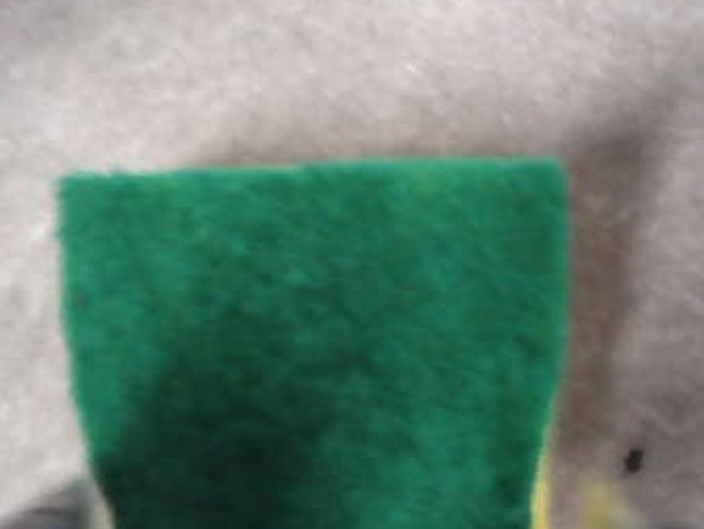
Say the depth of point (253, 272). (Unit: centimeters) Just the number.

11.6

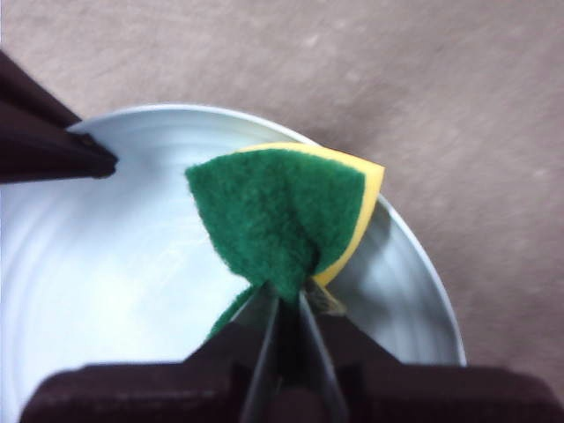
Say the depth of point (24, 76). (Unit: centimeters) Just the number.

15.7

